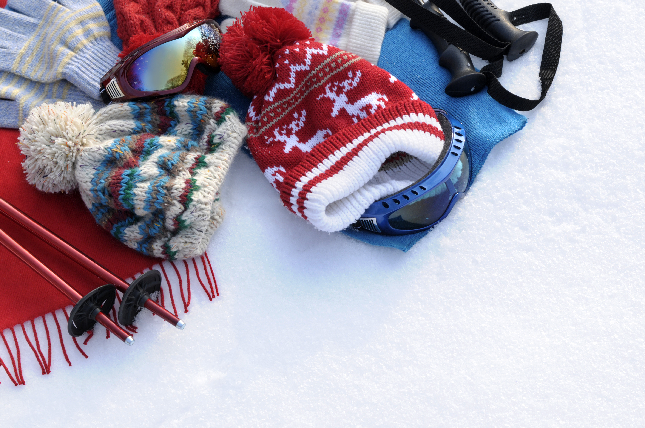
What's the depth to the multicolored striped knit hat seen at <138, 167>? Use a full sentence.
In camera coordinates, the multicolored striped knit hat seen at <138, 167> has a depth of 25.9in.

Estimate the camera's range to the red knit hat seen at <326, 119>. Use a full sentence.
Relative to the camera, the red knit hat seen at <326, 119> sits at a depth of 27.6in.

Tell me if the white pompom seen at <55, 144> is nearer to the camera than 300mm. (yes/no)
no

